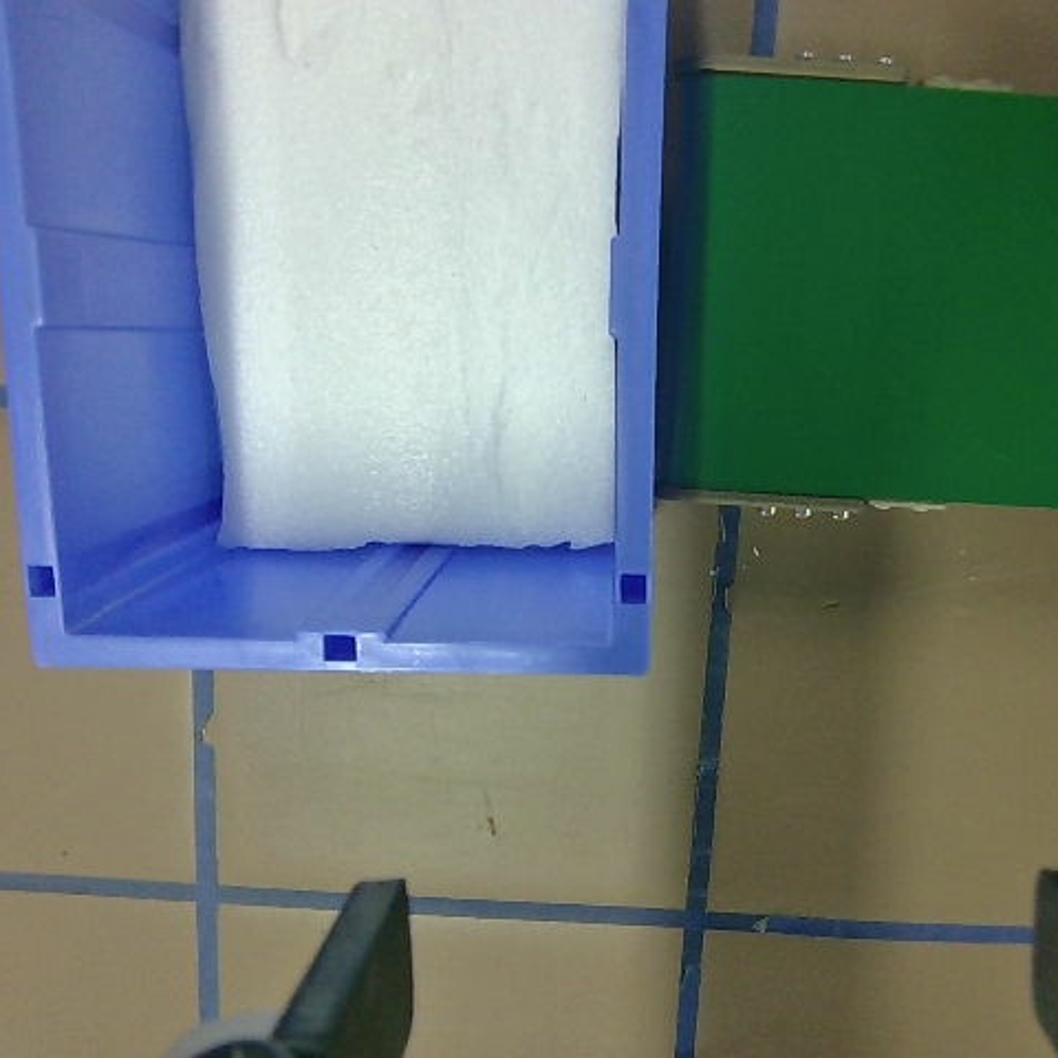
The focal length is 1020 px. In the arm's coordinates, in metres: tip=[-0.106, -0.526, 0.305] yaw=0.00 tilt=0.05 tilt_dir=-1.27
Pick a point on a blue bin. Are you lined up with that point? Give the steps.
Blue bin: at (56, 444)
Where the gripper would land: (656, 550)
Gap right in the picture ~ -0.194 m
Gap up in the picture ~ 0.063 m
Picture right, in the arm's axes = (cos(yaw), sin(yaw)) = (cos(0.00), sin(0.00)) = (1.000, 0.000)
Picture up, in the arm's axes = (-sin(yaw), cos(yaw)) = (0.000, 1.000)
Move = gap right * picture right + gap up * picture up = -0.194 * (1.000, 0.000) + 0.063 * (0.000, 1.000) = (-0.194, 0.063) m
Target = tip + move = (-0.106, -0.526) + (-0.194, 0.063) = (-0.300, -0.463) m
Distance to move = sqrt((-0.194)**2 + 0.063**2) = 0.204 m
Lined up (within 0.02 m)? 0.204 >= 0.02, so no
